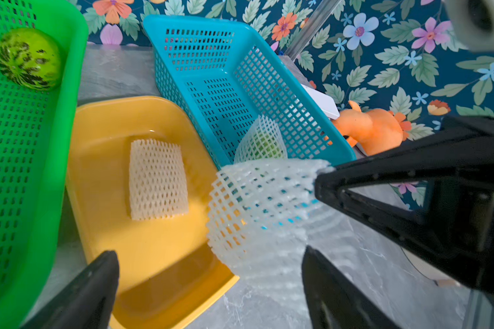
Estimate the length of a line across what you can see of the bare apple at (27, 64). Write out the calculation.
Real size ≈ 7.0 cm
Edge pixels: (19, 84), (41, 31)
Apparent size = √((41 - 19)² + (84 - 31)²) = 57 px
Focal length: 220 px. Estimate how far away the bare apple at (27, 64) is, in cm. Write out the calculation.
Distance from the camera = focal length · real size / apparent size = 220 · 7.0 / 57 = 27.0 cm
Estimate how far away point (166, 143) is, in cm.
32.7
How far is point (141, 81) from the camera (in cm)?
40.8
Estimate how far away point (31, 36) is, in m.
0.27
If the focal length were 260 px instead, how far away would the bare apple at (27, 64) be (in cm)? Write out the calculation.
Distance from the camera = focal length · real size / apparent size = 260 · 7.0 / 57 = 31.9 cm
